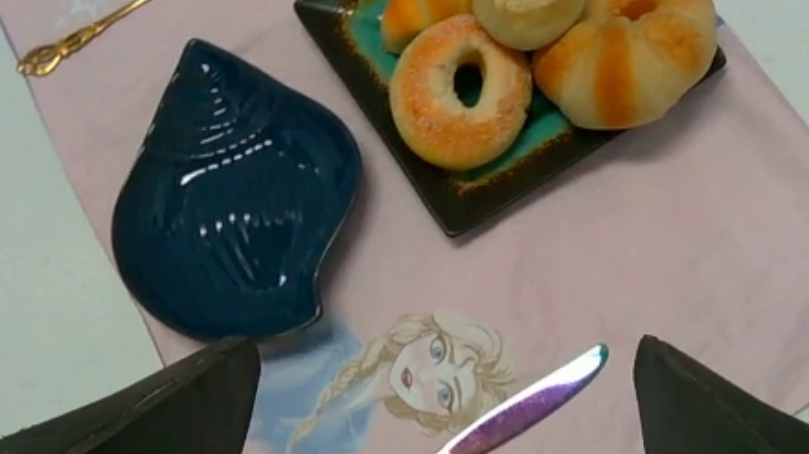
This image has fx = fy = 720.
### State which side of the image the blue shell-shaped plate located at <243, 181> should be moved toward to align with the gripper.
right

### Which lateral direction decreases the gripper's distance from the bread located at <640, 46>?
right

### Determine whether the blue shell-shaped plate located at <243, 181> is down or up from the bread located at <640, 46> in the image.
down

